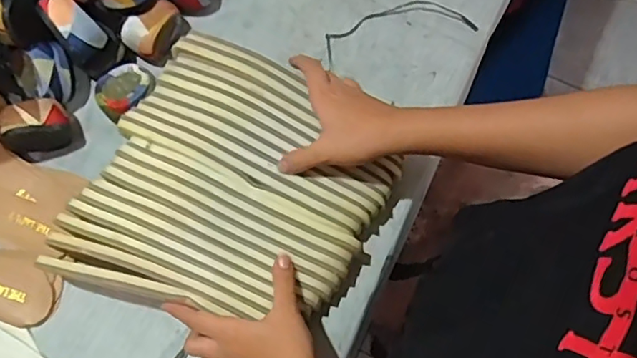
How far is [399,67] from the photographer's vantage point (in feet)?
1.983

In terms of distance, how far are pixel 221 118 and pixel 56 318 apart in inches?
9.82

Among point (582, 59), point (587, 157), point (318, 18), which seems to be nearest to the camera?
point (587, 157)

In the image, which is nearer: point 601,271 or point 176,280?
point 601,271

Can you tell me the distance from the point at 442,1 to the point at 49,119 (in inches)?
16.37

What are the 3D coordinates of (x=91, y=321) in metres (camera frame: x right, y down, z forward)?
(-0.213, 0.136, 0.546)

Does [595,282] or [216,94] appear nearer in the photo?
[595,282]

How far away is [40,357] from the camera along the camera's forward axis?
538 mm

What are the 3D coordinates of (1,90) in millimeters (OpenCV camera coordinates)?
(-316, -87, 593)

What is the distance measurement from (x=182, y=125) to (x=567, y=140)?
0.318m

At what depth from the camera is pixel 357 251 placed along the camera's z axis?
20.17 inches

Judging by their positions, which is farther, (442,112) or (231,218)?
(231,218)

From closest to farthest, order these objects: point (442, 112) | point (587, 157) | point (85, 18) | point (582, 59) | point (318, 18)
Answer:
point (587, 157), point (442, 112), point (85, 18), point (318, 18), point (582, 59)

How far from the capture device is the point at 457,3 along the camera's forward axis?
24.11 inches

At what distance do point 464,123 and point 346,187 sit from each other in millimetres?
128

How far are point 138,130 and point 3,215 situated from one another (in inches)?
7.02

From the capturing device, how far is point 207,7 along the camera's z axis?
62.8 cm

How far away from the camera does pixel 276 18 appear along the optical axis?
623 millimetres

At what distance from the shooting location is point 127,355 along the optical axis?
534mm

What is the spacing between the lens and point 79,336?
21.37 inches

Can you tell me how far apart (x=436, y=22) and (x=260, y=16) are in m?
0.189

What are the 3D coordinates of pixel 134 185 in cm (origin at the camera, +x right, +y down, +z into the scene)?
(-15.8, 0.6, 50.2)

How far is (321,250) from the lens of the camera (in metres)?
0.503
